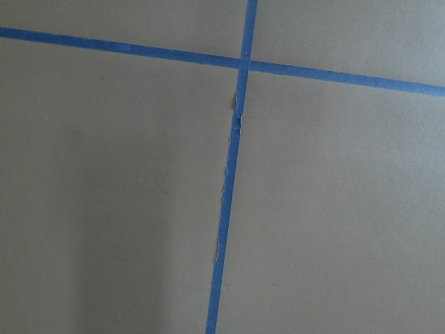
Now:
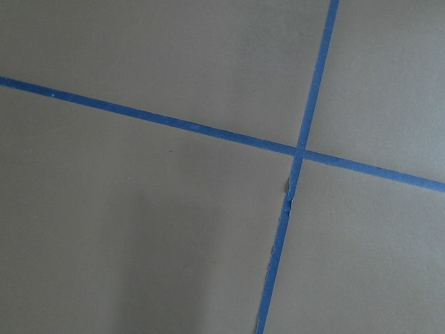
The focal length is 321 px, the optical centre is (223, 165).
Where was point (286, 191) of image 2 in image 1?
[234, 107]
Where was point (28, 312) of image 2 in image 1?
out of view
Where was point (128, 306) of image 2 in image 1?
[82, 248]
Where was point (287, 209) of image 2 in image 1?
[237, 127]
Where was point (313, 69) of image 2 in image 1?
out of view
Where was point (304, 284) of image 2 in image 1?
[262, 202]
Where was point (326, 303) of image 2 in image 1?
[286, 218]
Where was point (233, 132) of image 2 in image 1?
[168, 49]
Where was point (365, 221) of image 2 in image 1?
[319, 130]
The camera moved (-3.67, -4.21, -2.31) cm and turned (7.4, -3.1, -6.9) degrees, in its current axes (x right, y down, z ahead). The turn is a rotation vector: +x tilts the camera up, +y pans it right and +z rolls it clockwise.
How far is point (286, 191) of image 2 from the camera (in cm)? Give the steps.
In image 1: (234, 107)
Lens distortion: small
With the camera's turn undone = (234, 107) rotated by (-7.4, 3.1, 6.9) degrees = (255, 152)
Parallax in y = 152 − 191 = -39 px
Pixels from centre = 152 − 165 = -13 px
Depth = (focal length × move down − pixels from centre × move ahead) / parallax = (321 × (-4.21) − (-13) × (-2.31)) / (-39) = (-1351.41 − 30.03) / (-39) = -1381.44 / (-39) = 35.4 cm
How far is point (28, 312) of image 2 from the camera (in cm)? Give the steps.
In image 1: out of view, so can't triangulate
Depth ≈ 34.6 cm
